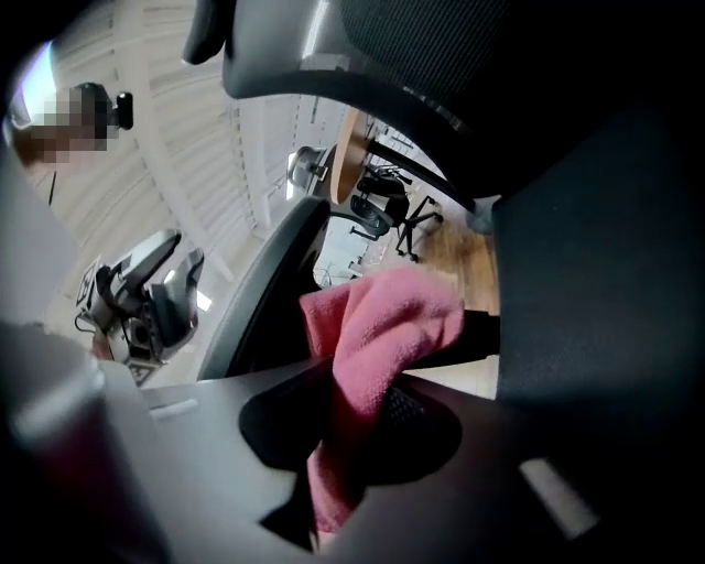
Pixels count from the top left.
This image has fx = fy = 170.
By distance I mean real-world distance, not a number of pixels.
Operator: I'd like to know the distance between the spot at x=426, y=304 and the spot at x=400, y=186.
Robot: 131.9 centimeters
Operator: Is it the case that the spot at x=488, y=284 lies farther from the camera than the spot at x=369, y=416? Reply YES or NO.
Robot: YES
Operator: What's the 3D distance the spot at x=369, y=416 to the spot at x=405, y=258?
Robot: 163.2 centimeters
